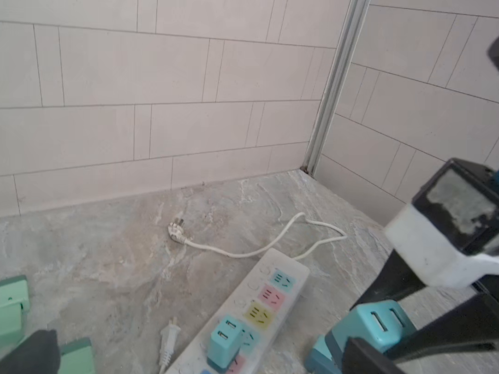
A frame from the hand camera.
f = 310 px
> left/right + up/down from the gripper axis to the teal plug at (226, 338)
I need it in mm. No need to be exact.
Right 26 millimeters; down 233 millimeters
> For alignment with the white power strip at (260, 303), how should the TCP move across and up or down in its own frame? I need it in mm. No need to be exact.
Right 81 millimeters; down 279 millimeters
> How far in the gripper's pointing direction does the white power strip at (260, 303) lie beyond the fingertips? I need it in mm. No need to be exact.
~248 millimeters
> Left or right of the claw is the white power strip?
Right
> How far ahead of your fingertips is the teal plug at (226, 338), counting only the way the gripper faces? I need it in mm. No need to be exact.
~165 millimeters
